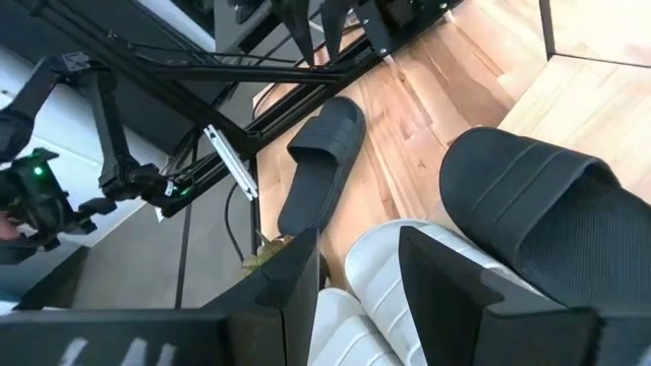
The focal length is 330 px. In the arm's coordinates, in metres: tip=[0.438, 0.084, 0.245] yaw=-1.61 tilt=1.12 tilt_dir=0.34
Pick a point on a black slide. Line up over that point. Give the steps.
Black slide: pixel (323, 146)
Spot straight below the gripper: (526, 350)
Offset right in the image ~ -0.158 m
Offset up in the image ~ 0.258 m
Image right, in the arm's axes = (cos(yaw), sin(yaw)) = (cos(-1.61), sin(-1.61)) = (-0.039, -0.999)
Image up, in the arm's axes = (-sin(yaw), cos(yaw)) = (0.999, -0.039)
Move = offset right * image right + offset up * image up = -0.158 * (-0.039, -0.999) + 0.258 * (0.999, -0.039) = (0.264, 0.148) m
New position = tip + move = (0.438, 0.084) + (0.264, 0.148) = (0.702, 0.232) m
Length of the move = sqrt(0.264**2 + 0.148**2) = 0.303 m
Lined up before the move (within 0.02 m)? 0.303 >= 0.02, so no
